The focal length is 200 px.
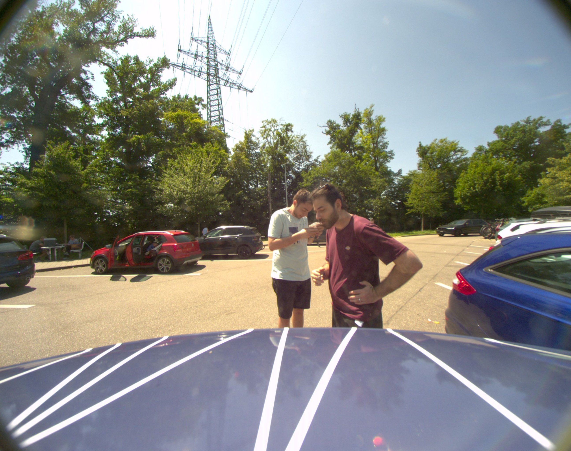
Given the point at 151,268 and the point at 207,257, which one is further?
the point at 207,257

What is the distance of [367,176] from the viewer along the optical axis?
31.6 meters

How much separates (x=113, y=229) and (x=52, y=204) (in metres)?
8.82

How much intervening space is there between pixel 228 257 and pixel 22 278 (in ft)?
19.8

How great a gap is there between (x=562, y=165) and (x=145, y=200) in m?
34.8

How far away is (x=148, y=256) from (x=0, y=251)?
338cm

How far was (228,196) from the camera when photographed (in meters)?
25.7

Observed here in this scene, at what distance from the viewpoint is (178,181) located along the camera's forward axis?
16.4m

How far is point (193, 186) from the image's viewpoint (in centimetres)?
1616

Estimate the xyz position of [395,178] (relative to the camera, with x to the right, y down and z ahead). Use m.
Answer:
(21.32, -9.71, 39.20)

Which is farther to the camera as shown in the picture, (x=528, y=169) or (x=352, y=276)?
(x=528, y=169)

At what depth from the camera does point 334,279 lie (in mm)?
1168

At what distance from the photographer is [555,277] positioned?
4.11 feet

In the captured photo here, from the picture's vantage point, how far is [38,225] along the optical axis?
16.2 m

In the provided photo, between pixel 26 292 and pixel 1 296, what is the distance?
0.41m

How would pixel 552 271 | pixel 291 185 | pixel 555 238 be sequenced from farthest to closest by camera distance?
pixel 291 185, pixel 555 238, pixel 552 271

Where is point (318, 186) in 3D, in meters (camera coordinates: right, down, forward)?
(4.43, -5.73, 27.74)

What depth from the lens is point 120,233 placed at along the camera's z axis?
19090mm

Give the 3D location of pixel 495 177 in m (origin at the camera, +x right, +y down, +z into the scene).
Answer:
(24.42, -5.87, 23.49)

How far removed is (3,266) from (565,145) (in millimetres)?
28740

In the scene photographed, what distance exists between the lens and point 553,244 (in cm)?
308

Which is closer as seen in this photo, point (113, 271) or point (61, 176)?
point (113, 271)

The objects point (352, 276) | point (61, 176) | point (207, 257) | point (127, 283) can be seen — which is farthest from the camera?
point (61, 176)
